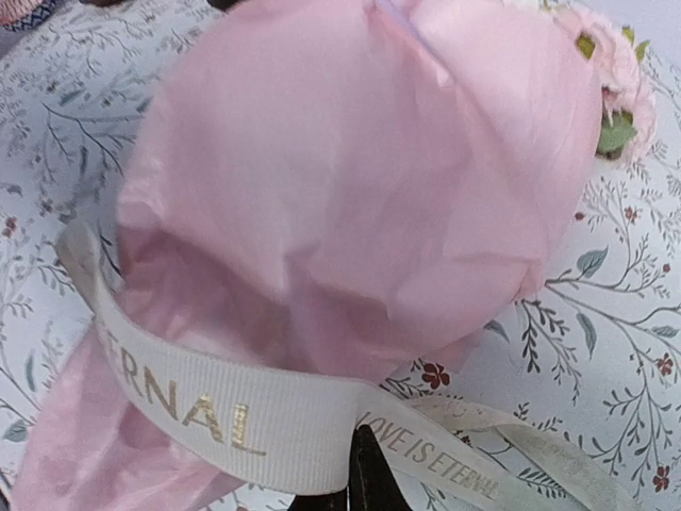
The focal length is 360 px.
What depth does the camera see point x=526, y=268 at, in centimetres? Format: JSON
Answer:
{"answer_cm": 12.2}
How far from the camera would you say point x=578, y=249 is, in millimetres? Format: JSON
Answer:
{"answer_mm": 191}
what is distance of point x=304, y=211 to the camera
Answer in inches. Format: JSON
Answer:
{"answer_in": 3.6}
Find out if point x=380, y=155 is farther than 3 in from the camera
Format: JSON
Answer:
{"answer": true}
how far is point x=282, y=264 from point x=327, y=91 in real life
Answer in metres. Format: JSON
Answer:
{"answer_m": 0.047}
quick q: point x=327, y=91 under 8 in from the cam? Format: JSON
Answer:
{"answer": true}
